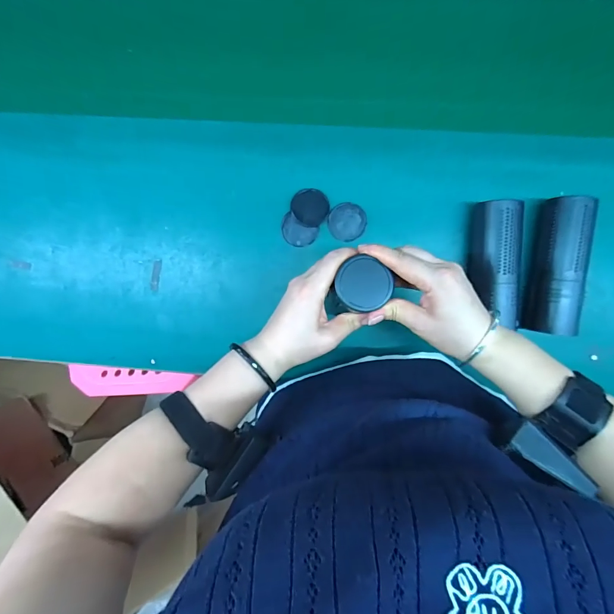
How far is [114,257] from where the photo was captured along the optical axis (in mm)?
526

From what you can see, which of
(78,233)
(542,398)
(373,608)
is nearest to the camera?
(373,608)

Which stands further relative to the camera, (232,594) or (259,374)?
(259,374)

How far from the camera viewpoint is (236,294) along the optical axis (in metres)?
0.515

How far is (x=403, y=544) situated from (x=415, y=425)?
12.9 centimetres

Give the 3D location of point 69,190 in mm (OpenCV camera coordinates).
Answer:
(-330, -163, 518)

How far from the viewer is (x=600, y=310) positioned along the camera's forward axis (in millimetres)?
483

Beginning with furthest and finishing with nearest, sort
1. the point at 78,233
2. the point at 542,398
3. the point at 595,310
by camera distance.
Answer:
the point at 78,233
the point at 595,310
the point at 542,398

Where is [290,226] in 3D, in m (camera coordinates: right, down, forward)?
(-0.022, -0.107, 0.499)

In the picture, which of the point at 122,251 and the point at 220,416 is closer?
the point at 220,416

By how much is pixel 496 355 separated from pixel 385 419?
11.7 centimetres

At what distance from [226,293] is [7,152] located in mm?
359

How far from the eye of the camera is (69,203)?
521 millimetres

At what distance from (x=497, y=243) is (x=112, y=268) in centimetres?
50.9

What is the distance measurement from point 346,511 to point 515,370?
0.217 metres

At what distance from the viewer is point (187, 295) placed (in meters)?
0.521

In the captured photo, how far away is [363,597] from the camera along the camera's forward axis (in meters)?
0.132

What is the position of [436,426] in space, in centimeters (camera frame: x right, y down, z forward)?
(9.4, 8.7, 27.0)

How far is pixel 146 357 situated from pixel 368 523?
1.504ft

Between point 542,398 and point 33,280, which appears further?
point 33,280

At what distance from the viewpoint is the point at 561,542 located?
14.7cm

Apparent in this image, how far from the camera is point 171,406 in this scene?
0.315m

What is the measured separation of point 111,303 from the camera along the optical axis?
20.93 inches
